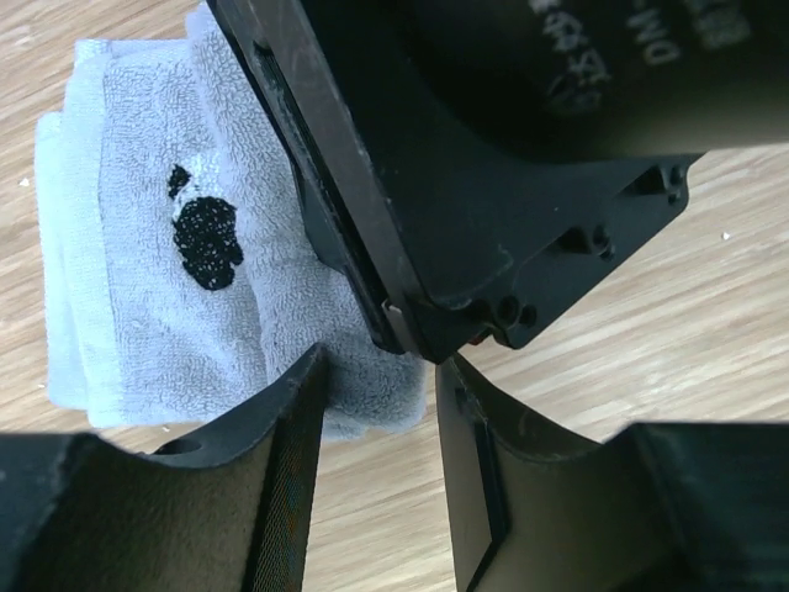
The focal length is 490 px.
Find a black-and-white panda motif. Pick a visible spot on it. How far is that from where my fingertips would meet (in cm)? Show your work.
Where the fingertips would meet: pixel (384, 358), depth ≈ 14.9 cm
Black-and-white panda motif: pixel (204, 218), depth ≈ 15.8 cm
Ahead = object depth - fingertip depth = 15.8 - 14.9 = 0.9 cm
Right of the fingertips ≈ -5.9 cm
Down from the fingertips ≈ -4.4 cm
Straight-line distance = sqrt(ahead^2 + right^2 + down^2) = sqrt(0.9^2 + (-5.9)^2 + (-4.4)^2) = 7.4 cm
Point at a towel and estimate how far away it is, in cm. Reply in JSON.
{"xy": [181, 265], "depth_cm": 15.9}
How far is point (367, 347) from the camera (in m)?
0.155
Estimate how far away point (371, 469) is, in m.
0.185
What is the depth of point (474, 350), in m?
0.179
